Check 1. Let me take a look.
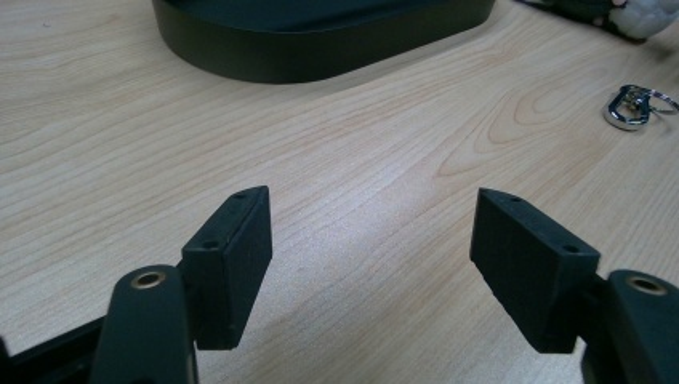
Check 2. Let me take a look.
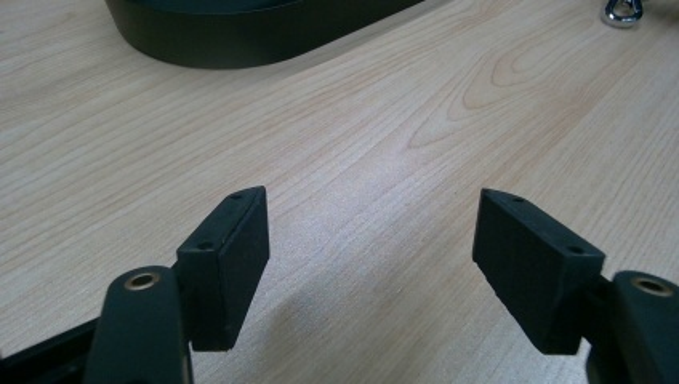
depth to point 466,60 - 211 millimeters
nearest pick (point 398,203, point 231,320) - point 231,320
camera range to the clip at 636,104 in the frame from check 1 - 220 millimeters
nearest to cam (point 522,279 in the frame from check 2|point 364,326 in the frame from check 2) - point 522,279 in the frame from check 2
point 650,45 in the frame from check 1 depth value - 305 millimeters
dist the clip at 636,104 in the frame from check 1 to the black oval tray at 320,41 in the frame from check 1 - 204 millimeters
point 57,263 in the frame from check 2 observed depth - 121 millimeters
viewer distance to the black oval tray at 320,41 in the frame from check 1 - 194 millimeters
